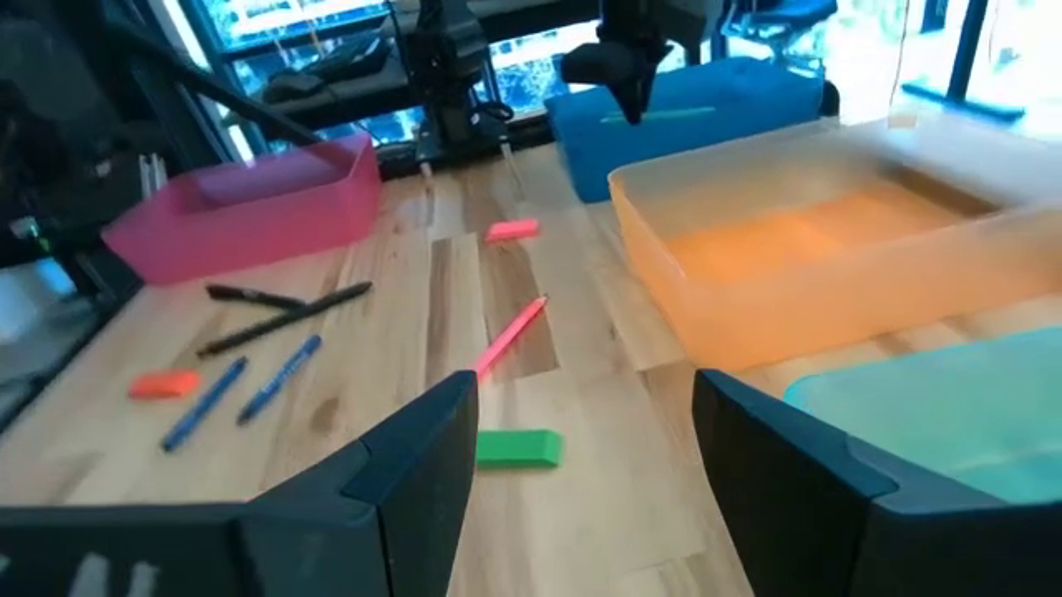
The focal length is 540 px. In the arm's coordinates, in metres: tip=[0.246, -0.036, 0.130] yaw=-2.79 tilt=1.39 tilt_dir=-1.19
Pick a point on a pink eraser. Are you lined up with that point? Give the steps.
Pink eraser: pixel (506, 231)
Going straight down, the gripper lands: below the picture
Error right in the picture ≈ -0.069 m
Error up in the picture ≈ 0.386 m
Picture right, in the arm's axes = (cos(yaw), sin(yaw)) = (cos(-2.79), sin(-2.79)) = (-0.939, -0.344)
Picture up, in the arm's axes = (-sin(yaw), cos(yaw)) = (0.344, -0.939)
Move = error right × picture right + error up × picture up = -0.069 × (-0.939, -0.344) + 0.386 × (0.344, -0.939) = (0.198, -0.339) m
Target = tip + move = (0.246, -0.036) + (0.198, -0.339) = (0.444, -0.375) m
Length of the move = √(0.198² + (-0.339)²) = 0.393 m
Lined up (within 0.02 m)? 0.393 ≥ 0.02, so no
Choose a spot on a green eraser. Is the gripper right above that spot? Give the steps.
Green eraser: pixel (525, 448)
Going straight down, the gripper lands: below the picture
Error right in the picture ≈ -0.044 m
Error up in the picture ≈ 0.117 m
Picture right, in the arm's axes = (cos(yaw), sin(yaw)) = (cos(-2.79), sin(-2.79)) = (-0.939, -0.344)
Picture up, in the arm's axes = (-sin(yaw), cos(yaw)) = (0.344, -0.939)
Move = error right × picture right + error up × picture up = -0.044 × (-0.939, -0.344) + 0.117 × (0.344, -0.939) = (0.082, -0.095) m
Target = tip + move = (0.246, -0.036) + (0.082, -0.095) = (0.328, -0.131) m
Length of the move = √(0.082² + (-0.095)²) = 0.125 m
Lined up (within 0.02 m)? 0.125 ≥ 0.02, so no
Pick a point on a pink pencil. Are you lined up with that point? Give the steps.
Pink pencil: pixel (533, 309)
Going straight down, the gripper lands: below the picture
Error right in the picture ≈ -0.042 m
Error up in the picture ≈ 0.252 m
Picture right, in the arm's axes = (cos(yaw), sin(yaw)) = (cos(-2.79), sin(-2.79)) = (-0.939, -0.344)
Picture up, in the arm's axes = (-sin(yaw), cos(yaw)) = (0.344, -0.939)
Move = error right × picture right + error up × picture up = -0.042 × (-0.939, -0.344) + 0.252 × (0.344, -0.939) = (0.126, -0.222) m
Target = tip + move = (0.246, -0.036) + (0.126, -0.222) = (0.372, -0.258) m
Length of the move = √(0.126² + (-0.222)²) = 0.255 m
Lined up (within 0.02 m)? 0.255 ≥ 0.02, so no
